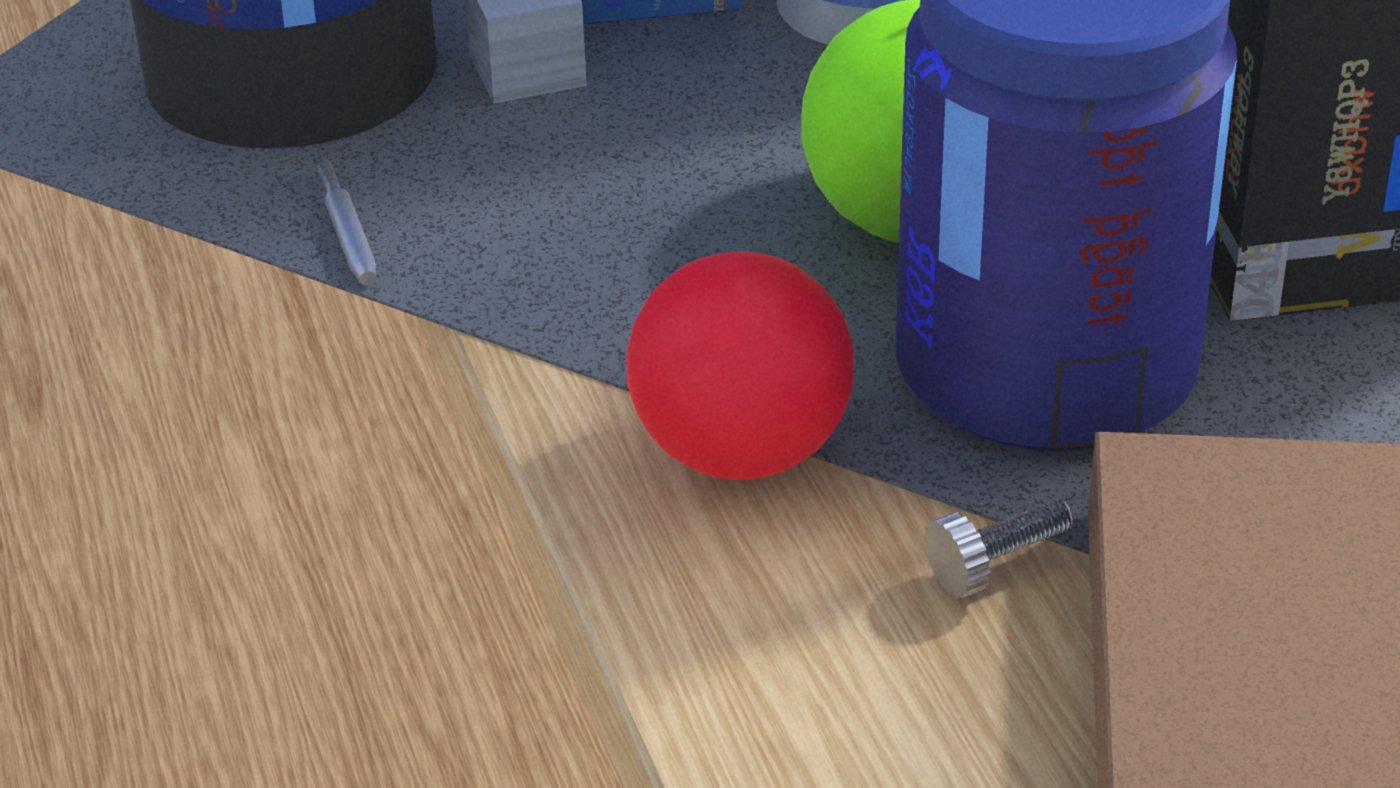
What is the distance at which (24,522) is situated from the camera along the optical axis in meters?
2.092

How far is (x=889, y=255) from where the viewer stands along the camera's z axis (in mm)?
741

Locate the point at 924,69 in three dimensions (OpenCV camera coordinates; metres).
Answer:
(0.052, -0.075, 0.629)

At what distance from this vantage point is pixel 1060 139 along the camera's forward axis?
611 millimetres

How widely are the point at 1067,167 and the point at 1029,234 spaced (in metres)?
0.021

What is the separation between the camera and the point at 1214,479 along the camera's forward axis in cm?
62.5

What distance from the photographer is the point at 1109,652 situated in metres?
0.581

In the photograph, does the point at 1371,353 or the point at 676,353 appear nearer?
the point at 676,353

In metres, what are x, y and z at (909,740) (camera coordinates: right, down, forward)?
(0.046, 0.076, 0.600)

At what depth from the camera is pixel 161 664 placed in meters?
1.967

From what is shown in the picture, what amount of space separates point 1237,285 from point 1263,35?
0.074 m

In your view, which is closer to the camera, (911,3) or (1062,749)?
(1062,749)

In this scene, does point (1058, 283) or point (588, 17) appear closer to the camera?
point (1058, 283)

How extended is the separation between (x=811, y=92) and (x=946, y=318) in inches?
3.78

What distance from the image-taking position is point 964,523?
626mm

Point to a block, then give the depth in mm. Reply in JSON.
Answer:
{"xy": [526, 46], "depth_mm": 797}

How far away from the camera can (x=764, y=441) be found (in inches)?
25.16

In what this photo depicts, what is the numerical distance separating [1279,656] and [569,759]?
52.67 inches

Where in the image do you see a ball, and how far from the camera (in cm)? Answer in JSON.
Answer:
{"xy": [740, 365], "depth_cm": 63.2}
